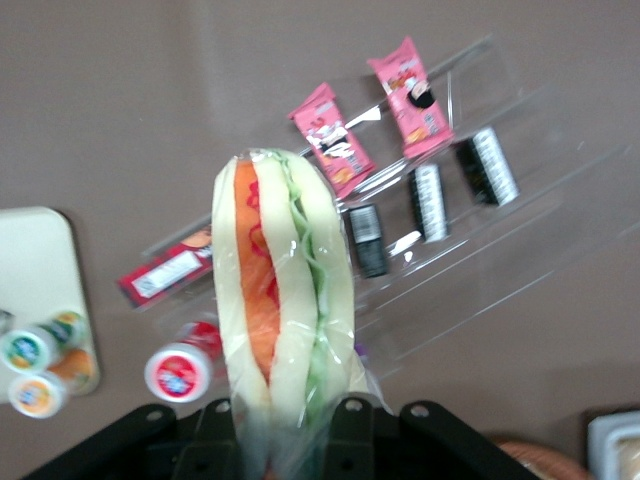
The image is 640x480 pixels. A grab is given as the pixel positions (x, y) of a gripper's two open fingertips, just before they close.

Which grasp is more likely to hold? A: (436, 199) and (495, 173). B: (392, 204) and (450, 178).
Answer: B

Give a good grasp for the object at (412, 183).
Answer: [[398, 206], [447, 196]]

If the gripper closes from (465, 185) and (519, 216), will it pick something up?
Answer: No

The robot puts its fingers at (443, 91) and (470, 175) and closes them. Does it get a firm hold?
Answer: No

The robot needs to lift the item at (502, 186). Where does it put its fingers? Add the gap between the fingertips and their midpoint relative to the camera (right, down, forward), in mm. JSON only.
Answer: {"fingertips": [[445, 168], [515, 168]], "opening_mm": 73, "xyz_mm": [160, -74, 396]}

